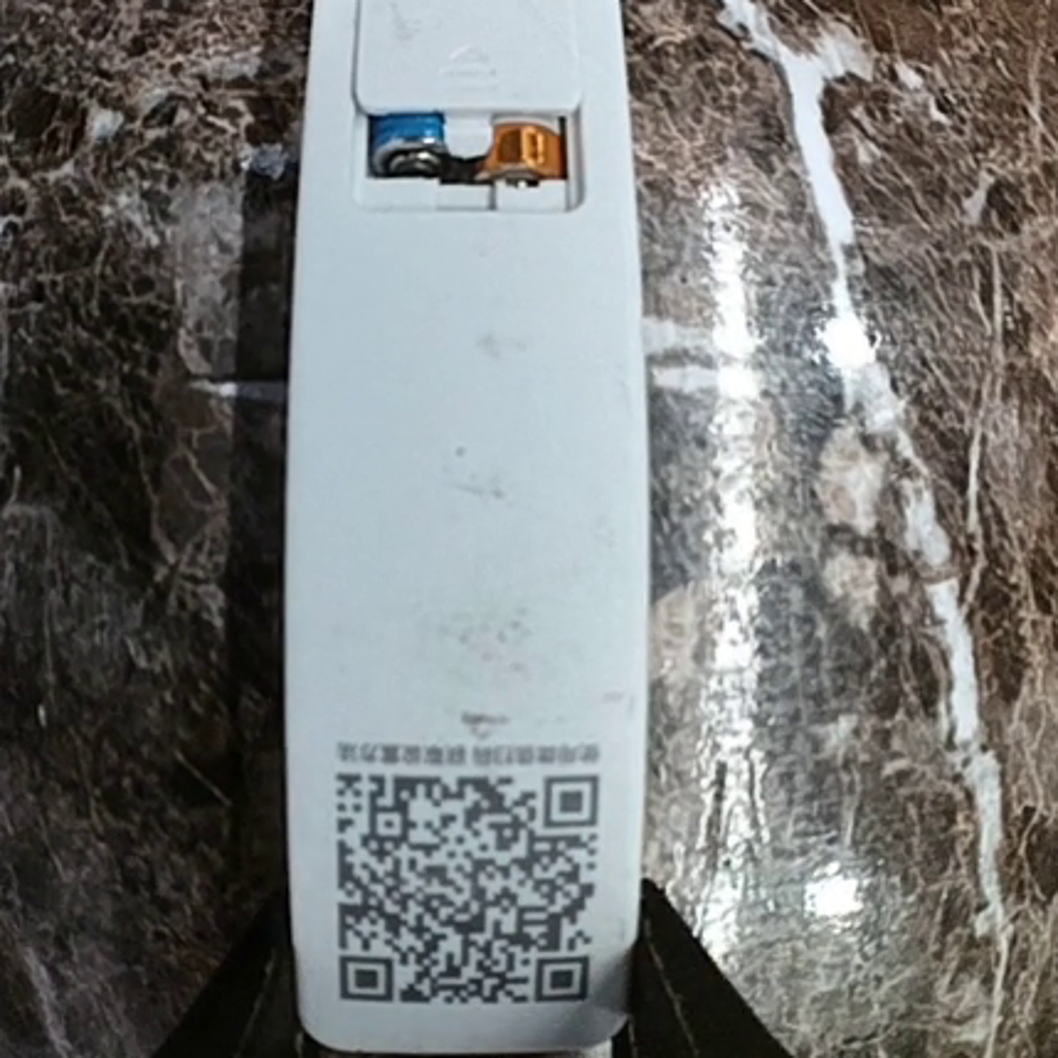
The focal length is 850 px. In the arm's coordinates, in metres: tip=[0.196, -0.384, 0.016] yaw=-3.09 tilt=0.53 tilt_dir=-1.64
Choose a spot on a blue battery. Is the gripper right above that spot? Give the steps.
Blue battery: at (410, 144)
Where the gripper would land: (465, 922)
Error right in the image ~ -0.006 m
Error up in the image ~ 0.086 m
Image right, in the arm's axes = (cos(yaw), sin(yaw)) = (cos(-3.09), sin(-3.09)) = (-0.999, -0.052)
Image up, in the arm's axes = (-sin(yaw), cos(yaw)) = (0.052, -0.999)
Move = error right * image right + error up * image up = -0.006 * (-0.999, -0.052) + 0.086 * (0.052, -0.999) = (0.010, -0.086) m
New position = tip + move = (0.196, -0.384) + (0.010, -0.086) = (0.206, -0.470) m
Distance to move = sqrt(0.010**2 + (-0.086)**2) = 0.087 m
Lined up (within 0.02 m)? 0.087 >= 0.02, so no
